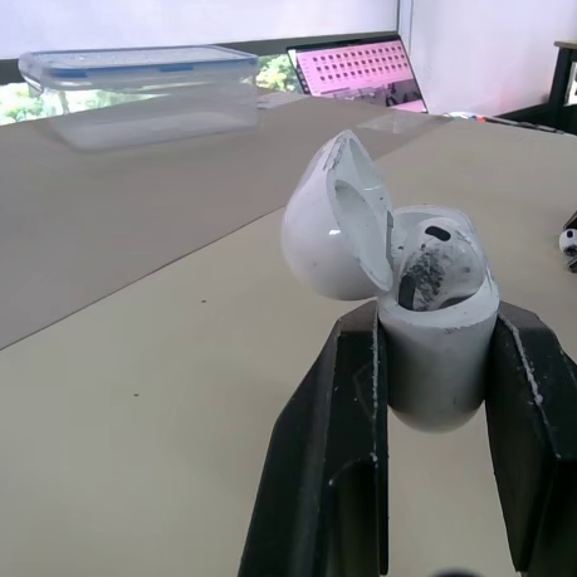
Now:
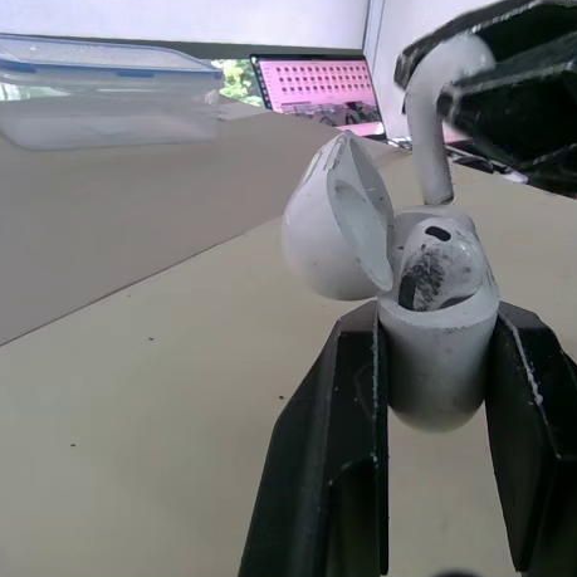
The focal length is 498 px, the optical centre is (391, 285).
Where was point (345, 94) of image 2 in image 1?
[383, 77]
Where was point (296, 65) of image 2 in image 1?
[332, 53]
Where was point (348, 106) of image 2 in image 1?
[388, 87]
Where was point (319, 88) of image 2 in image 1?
[357, 73]
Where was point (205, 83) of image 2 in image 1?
[241, 70]
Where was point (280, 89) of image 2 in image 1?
[319, 79]
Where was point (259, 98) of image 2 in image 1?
[298, 88]
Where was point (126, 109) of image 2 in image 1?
[170, 105]
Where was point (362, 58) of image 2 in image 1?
[397, 38]
